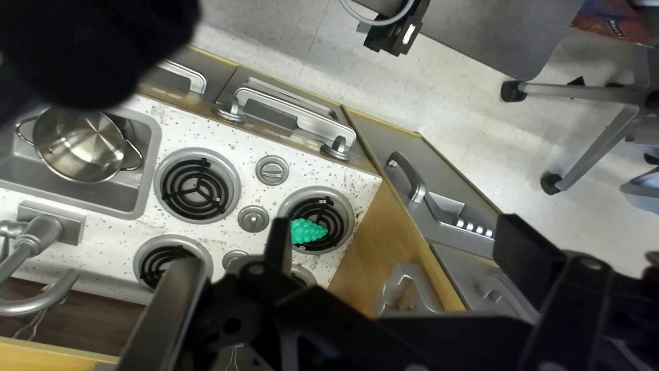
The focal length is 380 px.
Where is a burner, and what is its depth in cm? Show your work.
Position in the image: (197, 182)
Edges: (155, 186), (240, 186)
Apparent size = 240 - 155 = 85 px
Actual size ~ 13.0 cm
Depth = focal length * actual size / apparent size = 380 * 13.0 / 85 = 58.1 cm
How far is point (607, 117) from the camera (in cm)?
124.1
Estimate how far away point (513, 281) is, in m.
0.146
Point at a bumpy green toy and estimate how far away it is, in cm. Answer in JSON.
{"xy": [307, 232], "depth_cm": 62.9}
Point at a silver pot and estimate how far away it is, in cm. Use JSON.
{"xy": [79, 142], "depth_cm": 58.1}
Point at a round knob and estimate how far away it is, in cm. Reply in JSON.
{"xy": [253, 215], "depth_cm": 63.3}
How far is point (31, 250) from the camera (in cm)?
54.6
